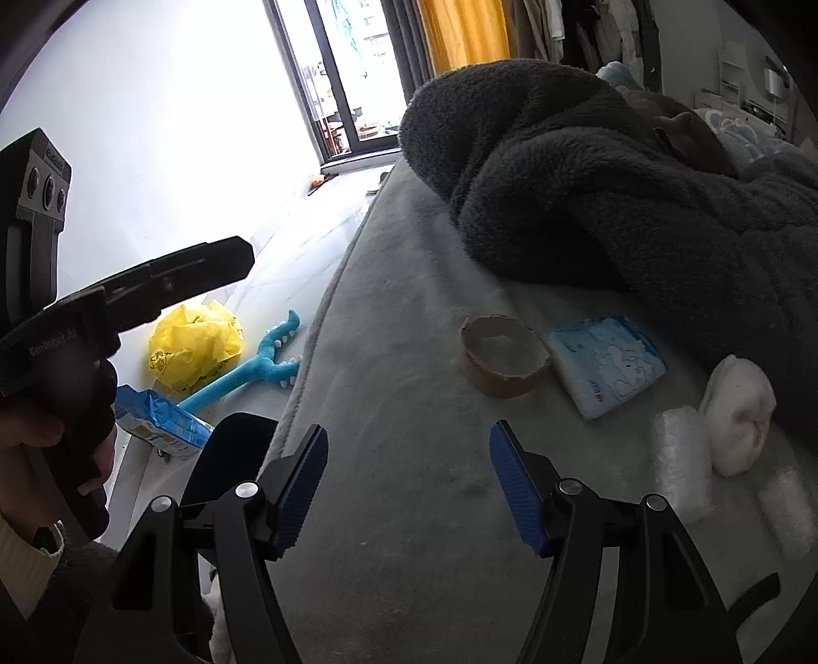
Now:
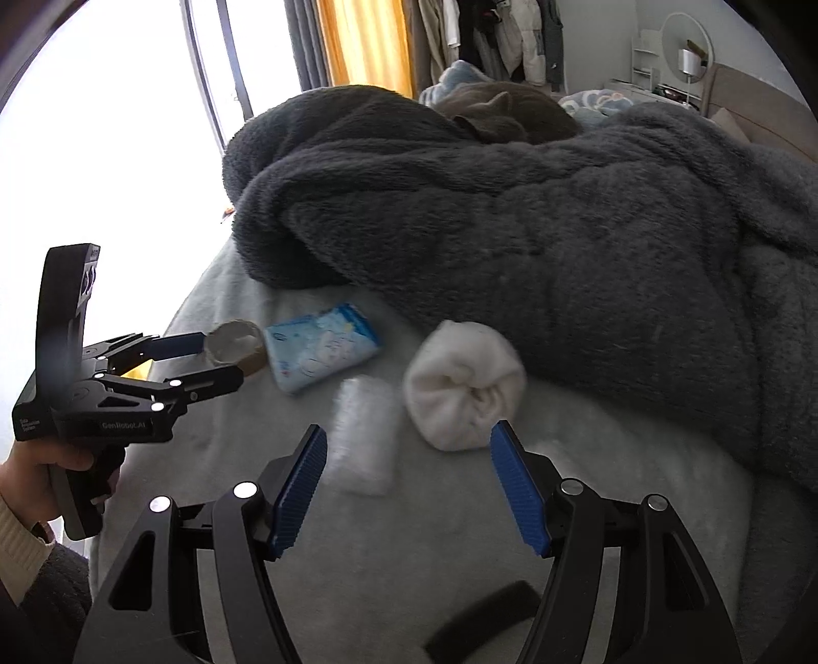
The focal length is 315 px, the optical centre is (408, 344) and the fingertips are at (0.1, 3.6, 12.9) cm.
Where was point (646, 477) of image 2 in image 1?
out of view
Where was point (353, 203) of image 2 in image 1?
[667, 214]
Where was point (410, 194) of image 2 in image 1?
[703, 219]
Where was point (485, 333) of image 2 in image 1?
[761, 372]
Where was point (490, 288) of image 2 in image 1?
[762, 331]
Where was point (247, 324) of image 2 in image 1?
[520, 324]
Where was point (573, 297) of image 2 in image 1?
[803, 350]
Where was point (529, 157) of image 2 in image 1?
[750, 201]
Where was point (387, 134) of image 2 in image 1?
[627, 133]
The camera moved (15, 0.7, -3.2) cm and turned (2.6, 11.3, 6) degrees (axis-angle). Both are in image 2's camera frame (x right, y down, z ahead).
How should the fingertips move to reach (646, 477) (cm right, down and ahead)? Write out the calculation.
Match in image 1: out of view, so can't triangulate
Estimated depth: about 13.1 cm
Right of the camera: about 13.8 cm
Down from the camera: about 7.7 cm
Offset = (right, down, depth) - fingertips = (13.8, 7.7, 13.1) - (0.1, 3.6, 12.9) = (13.7, 4.1, 0.2) cm
Between the fingers? no
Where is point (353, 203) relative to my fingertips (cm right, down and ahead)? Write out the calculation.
Match in image 1: (667, 214)
Lens distortion: too large to triangulate
Estimated depth: about 18.4 cm
Right of the camera: about -3.5 cm
Down from the camera: about -9.0 cm
Offset = (right, down, depth) - fingertips = (-3.5, -9.0, 18.4) - (0.1, 3.6, 12.9) = (-3.6, -12.6, 5.5) cm
Between the fingers? no
